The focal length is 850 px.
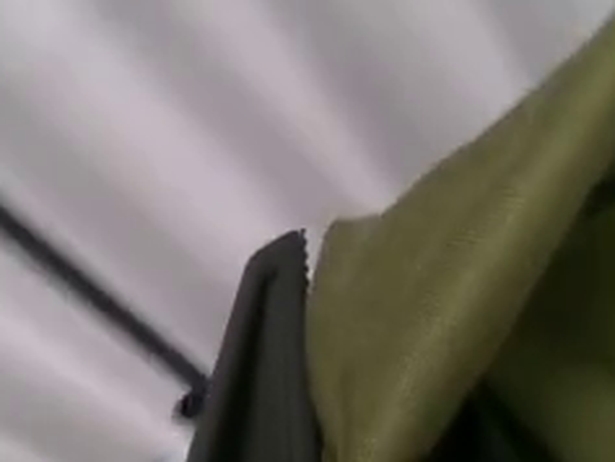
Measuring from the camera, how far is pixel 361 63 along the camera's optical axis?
3.786ft

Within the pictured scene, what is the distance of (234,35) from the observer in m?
1.084

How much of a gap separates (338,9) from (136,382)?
708 millimetres

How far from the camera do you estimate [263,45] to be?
108.7cm

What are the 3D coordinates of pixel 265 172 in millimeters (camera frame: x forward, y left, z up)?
(1233, 62, 83)

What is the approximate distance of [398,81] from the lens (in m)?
1.177

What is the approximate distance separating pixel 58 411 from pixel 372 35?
828 millimetres

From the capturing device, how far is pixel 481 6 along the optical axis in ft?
3.700

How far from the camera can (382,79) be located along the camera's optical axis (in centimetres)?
117.8

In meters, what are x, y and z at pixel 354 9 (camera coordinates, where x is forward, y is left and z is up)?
(1.096, -0.058, 0.281)

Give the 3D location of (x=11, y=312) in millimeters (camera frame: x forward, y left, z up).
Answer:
(1260, 454, -126)

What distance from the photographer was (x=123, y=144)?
1.169 meters

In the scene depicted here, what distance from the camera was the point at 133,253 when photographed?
1.263 metres

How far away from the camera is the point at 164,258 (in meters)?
1.288

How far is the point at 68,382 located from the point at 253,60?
648 mm
